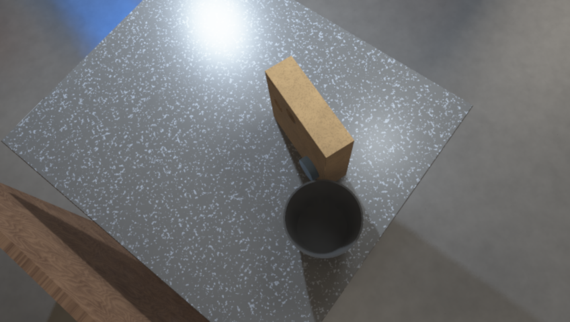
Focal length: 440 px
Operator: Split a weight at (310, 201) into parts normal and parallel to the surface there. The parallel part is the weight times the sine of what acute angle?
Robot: ~76 deg
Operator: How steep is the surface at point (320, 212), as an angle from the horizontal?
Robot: ~0 deg
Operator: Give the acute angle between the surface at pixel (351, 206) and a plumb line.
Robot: ~10 deg
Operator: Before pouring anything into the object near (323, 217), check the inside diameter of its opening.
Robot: ~143 mm
